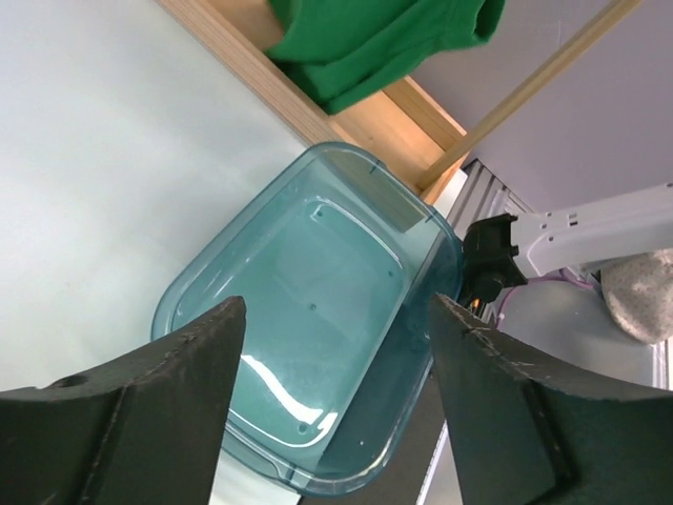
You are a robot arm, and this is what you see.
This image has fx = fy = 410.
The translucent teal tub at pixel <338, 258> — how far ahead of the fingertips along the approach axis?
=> 262 mm.
